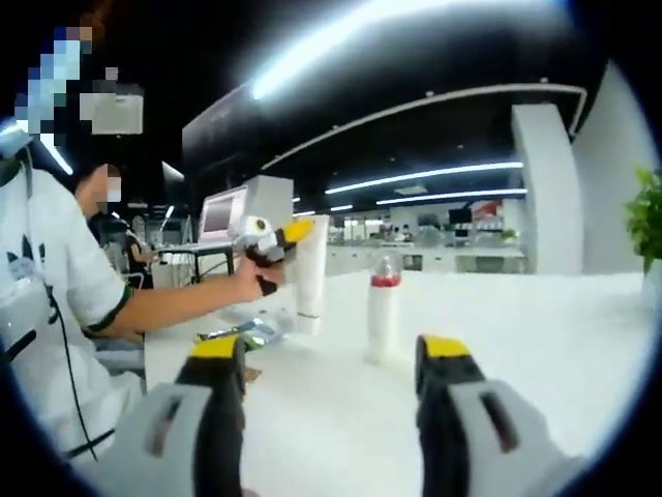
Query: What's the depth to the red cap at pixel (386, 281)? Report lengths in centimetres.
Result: 28 cm, roughly.
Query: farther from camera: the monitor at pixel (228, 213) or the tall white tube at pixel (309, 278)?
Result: It's the monitor.
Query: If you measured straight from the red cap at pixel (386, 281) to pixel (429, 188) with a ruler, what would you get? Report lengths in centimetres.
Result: Roughly 540 cm.
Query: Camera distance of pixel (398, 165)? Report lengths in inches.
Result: The depth is 170 in.
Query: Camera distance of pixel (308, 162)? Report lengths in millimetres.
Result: It's roughly 4480 mm from the lens.
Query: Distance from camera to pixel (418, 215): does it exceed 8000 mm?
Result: no
